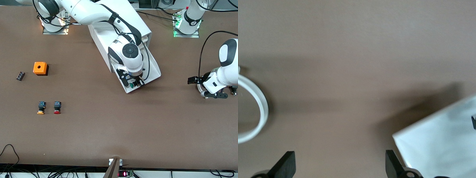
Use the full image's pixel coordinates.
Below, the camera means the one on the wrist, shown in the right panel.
1. From the jaws, how far left or right is the white curved strip near (261, 106)?
Left by 18.0 cm.
2. gripper has to go left to reach the drawer near (436, 141)?
Nope.
3. If I'm looking through this camera, how far away is the drawer near (436, 141)?
Approximately 37.9 cm.
4. How much should the hand move up or down, in its own frame, to line up with the white curved strip near (261, 106)?
Up by 2.7 cm.
